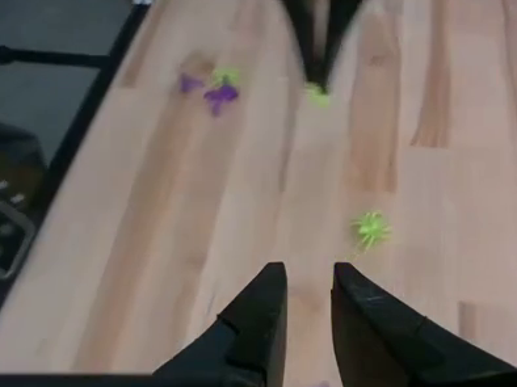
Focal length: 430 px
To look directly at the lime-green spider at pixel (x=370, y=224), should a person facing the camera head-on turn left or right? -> left
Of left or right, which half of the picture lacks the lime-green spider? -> left
